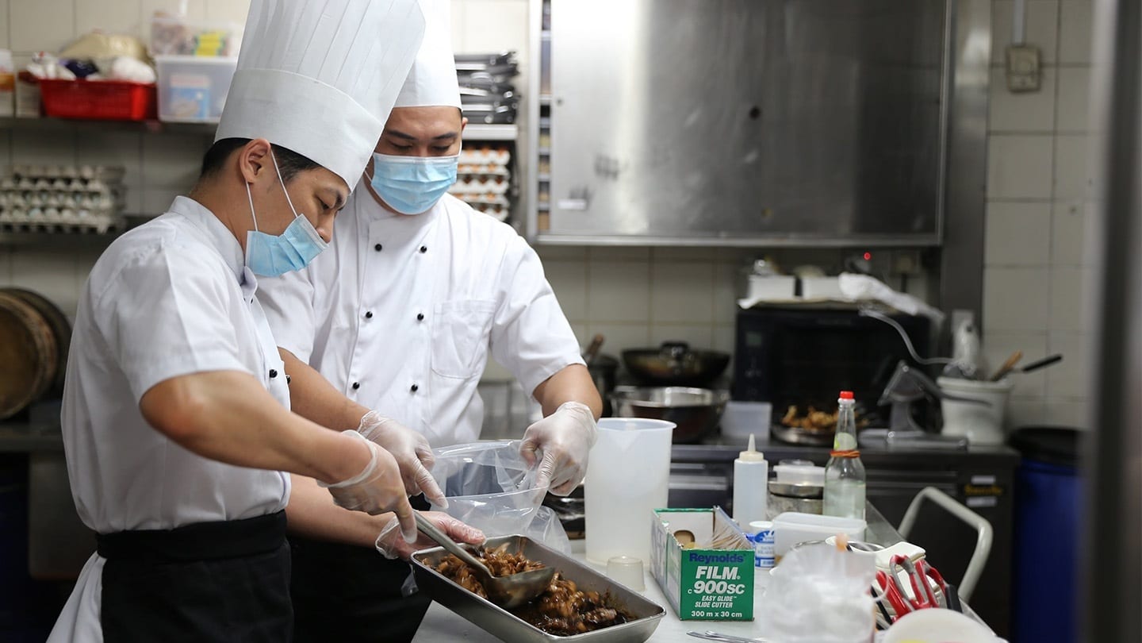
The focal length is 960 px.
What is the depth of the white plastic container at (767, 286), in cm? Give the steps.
Endpoints: (746, 288), (795, 288)
True span ≈ 18.5 cm
Span in pixels = 795 - 746 = 49 px
Depth = focal length × true span / span in pixels = 960 × 18.5 / 49 = 362.4 cm
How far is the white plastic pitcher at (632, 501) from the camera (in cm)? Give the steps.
Endpoints: (620, 418), (604, 565)
True span ≈ 28.5 cm
Span in pixels = √((620 - 604)² + (565 - 418)²) = 148 px
Depth = focal length × true span / span in pixels = 960 × 28.5 / 148 = 184.9 cm
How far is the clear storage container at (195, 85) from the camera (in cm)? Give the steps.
Endpoints: (155, 62), (236, 62)
True span ≈ 30.1 cm
Span in pixels = 236 - 155 = 81 px
Depth = focal length × true span / span in pixels = 960 × 30.1 / 81 = 356.7 cm
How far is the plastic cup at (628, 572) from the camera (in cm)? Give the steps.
Endpoints: (605, 574), (645, 574)
True span ≈ 6.8 cm
Span in pixels = 645 - 605 = 40 px
Depth = focal length × true span / span in pixels = 960 × 6.8 / 40 = 163.2 cm
